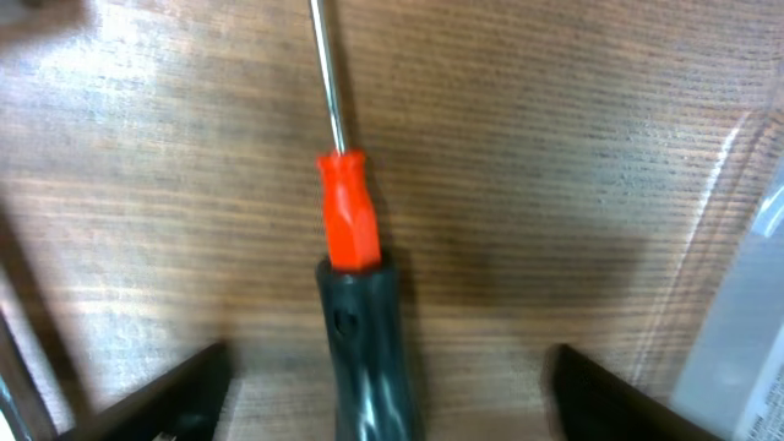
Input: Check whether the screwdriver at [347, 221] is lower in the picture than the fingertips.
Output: no
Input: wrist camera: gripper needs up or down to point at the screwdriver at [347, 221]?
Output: up
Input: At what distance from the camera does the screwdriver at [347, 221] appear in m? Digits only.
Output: 0.08
